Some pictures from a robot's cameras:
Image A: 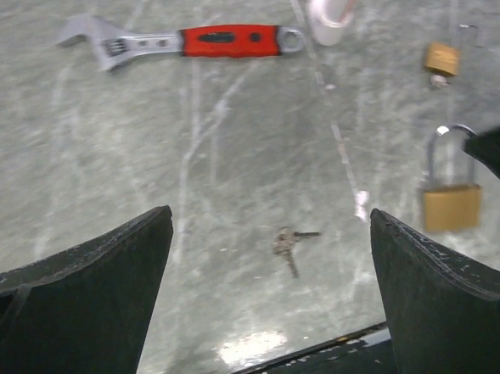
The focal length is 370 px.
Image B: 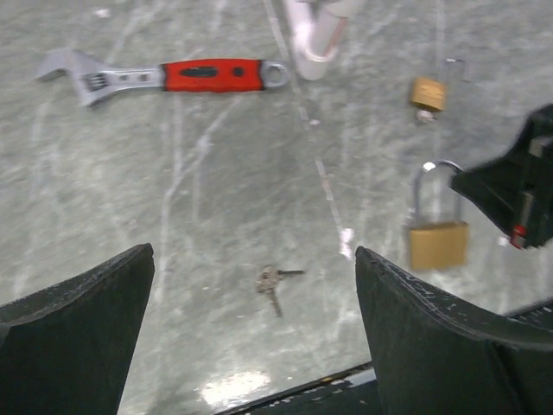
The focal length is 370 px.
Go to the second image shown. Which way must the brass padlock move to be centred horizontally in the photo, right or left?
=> left
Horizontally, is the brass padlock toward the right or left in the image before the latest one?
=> right
